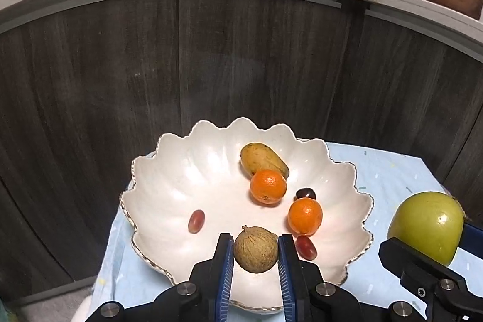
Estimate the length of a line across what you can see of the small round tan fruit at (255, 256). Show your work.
Real span ≈ 2.1 cm
Edge pixels: (254, 273), (257, 227)
Span in the image = sqrt((257 - 254)^2 + (273 - 227)^2) = 46 px
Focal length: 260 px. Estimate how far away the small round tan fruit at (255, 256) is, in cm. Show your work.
Distance from the camera = focal length * real span / span in the image = 260 * 2.1 / 46 = 11.9 cm
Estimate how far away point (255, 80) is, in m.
0.516
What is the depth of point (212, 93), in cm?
48.2
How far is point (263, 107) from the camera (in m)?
0.575
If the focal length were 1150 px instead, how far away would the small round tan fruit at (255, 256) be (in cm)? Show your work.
Distance from the camera = focal length * real span / span in the image = 1150 * 2.1 / 46 = 52.5 cm
